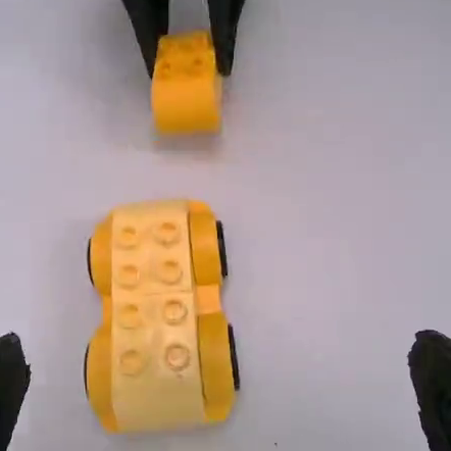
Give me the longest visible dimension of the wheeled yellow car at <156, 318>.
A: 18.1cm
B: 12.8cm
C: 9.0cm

C

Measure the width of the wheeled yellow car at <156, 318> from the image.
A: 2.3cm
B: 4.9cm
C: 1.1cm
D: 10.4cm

B

